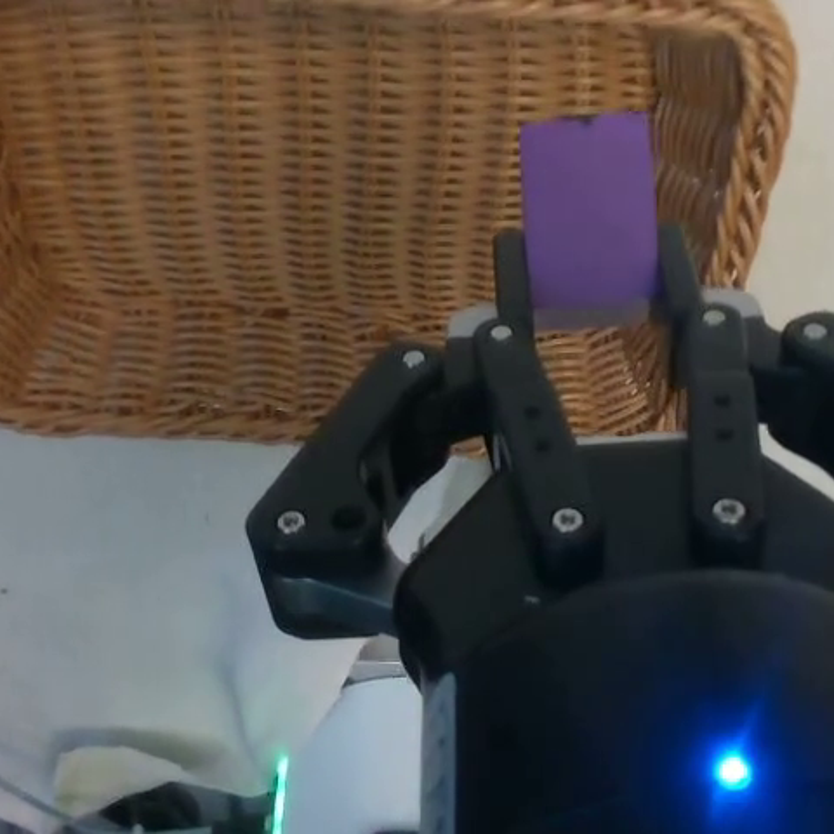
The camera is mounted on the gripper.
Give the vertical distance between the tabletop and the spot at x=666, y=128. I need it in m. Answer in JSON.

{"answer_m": 0.017}

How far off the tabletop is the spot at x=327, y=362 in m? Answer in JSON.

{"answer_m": 0.031}

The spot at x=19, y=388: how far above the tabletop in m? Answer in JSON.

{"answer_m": 0.051}

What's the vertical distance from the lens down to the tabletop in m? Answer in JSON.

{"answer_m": 0.376}

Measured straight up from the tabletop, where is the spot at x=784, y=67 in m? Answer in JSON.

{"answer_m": 0.063}

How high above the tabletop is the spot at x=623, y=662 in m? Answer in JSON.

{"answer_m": 0.307}

